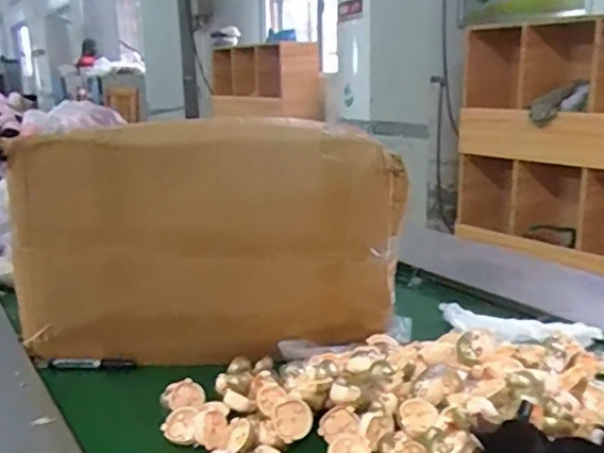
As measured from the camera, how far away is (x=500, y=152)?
274.9cm

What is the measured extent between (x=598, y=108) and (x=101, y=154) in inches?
81.21

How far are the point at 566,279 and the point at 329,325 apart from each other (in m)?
0.600

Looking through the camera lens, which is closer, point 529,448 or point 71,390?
point 529,448

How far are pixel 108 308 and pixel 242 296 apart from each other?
0.690 feet

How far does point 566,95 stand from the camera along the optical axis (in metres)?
2.590

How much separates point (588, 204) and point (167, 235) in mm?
2148

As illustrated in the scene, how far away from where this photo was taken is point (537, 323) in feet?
3.323

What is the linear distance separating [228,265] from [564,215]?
2.098 meters

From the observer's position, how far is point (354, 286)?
0.955 meters

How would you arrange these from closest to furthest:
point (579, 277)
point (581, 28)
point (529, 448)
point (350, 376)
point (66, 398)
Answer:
1. point (529, 448)
2. point (350, 376)
3. point (66, 398)
4. point (579, 277)
5. point (581, 28)

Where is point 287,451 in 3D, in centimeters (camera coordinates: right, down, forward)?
(-1.7, 27.1, 73.2)

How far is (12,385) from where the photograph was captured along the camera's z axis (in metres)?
0.921

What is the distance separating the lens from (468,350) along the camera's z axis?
0.792m

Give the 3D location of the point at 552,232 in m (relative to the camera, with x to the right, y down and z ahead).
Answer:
(1.113, 0.026, 2.703)

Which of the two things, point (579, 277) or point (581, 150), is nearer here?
point (579, 277)

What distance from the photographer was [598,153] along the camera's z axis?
95.14 inches

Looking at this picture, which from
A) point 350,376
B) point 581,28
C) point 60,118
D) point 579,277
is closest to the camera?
point 350,376

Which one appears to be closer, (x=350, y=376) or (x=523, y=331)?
(x=350, y=376)

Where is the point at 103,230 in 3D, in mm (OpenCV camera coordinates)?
(-290, 5, 891)

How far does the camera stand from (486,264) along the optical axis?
56.26 inches

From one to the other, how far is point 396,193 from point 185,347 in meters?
0.420

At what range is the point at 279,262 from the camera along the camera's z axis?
945mm
